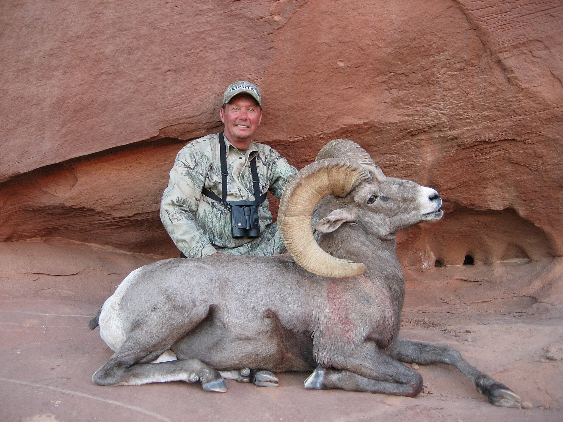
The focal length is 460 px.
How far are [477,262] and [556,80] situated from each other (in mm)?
3122

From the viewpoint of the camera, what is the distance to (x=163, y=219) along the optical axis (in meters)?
5.05

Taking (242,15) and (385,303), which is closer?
(385,303)

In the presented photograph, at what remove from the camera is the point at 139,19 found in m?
5.21

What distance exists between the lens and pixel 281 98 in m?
5.64

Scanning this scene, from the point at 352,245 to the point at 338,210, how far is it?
363mm

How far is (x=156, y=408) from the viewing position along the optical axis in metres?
3.37

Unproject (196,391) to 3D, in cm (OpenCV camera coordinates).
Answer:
(-68, 146, 370)

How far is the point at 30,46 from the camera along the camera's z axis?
17.1 feet

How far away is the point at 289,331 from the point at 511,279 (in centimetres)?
422

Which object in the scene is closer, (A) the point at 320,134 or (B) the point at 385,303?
(B) the point at 385,303

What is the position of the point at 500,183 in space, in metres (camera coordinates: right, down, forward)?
(2.98, -0.37, 6.25)

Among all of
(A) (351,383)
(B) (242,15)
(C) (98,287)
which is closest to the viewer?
(A) (351,383)

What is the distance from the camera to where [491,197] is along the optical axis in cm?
638

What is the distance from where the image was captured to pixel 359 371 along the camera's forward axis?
3879mm

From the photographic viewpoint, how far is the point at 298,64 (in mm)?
5434

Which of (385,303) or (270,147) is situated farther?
(270,147)

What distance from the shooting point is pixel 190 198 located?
17.3 feet

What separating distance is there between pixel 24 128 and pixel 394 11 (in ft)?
14.7

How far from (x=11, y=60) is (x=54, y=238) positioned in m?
2.59

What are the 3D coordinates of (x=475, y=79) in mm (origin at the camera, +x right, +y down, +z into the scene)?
(2285, -1544, 5398)

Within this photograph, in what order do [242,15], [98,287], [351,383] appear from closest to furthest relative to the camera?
[351,383], [242,15], [98,287]

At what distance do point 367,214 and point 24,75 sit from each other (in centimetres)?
420
